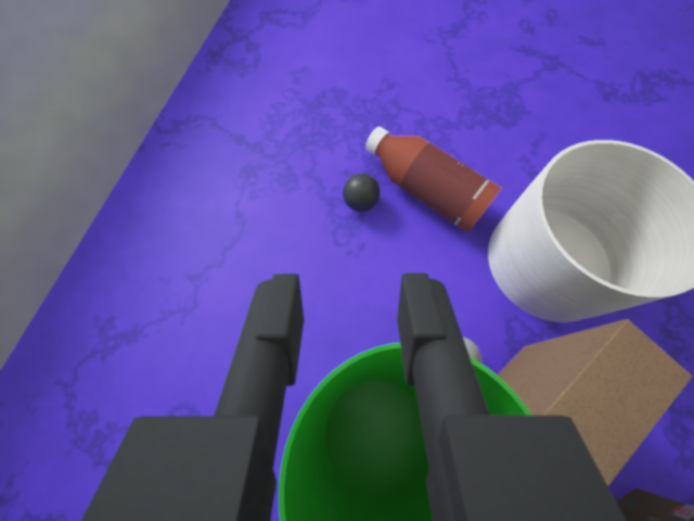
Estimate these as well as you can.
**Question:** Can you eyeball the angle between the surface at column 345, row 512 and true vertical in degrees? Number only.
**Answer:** 3

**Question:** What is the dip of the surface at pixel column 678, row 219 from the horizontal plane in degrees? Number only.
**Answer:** 89

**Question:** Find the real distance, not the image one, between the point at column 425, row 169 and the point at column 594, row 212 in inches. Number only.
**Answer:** 7.6

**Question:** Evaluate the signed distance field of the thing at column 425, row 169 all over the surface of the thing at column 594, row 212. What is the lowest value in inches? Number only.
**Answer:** 0.8

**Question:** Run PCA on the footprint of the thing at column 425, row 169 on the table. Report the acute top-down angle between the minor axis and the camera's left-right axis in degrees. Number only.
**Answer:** 53

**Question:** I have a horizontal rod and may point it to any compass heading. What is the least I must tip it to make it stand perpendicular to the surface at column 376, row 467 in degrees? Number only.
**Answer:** 90

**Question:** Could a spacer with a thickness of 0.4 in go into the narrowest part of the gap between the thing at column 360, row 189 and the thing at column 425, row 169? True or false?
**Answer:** true

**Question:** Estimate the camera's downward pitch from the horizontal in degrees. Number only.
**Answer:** 69

